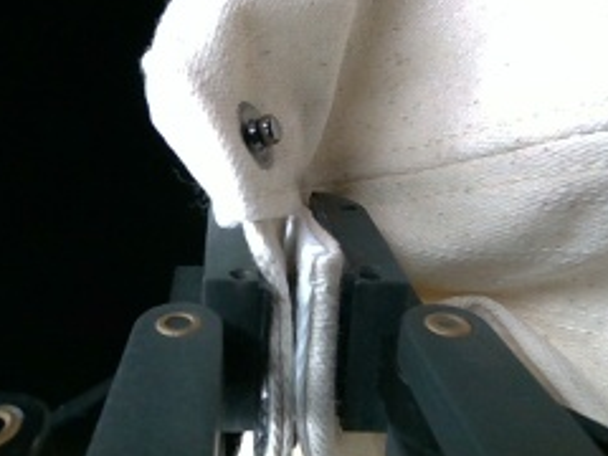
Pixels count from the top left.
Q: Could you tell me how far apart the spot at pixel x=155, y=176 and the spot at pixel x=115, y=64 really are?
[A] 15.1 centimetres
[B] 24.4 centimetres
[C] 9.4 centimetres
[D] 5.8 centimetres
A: B
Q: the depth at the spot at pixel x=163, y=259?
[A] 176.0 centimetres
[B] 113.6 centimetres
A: B
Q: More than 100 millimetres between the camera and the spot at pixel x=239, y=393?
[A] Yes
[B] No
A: B
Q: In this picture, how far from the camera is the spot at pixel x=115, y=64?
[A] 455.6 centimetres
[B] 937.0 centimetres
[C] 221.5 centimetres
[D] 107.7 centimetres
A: D
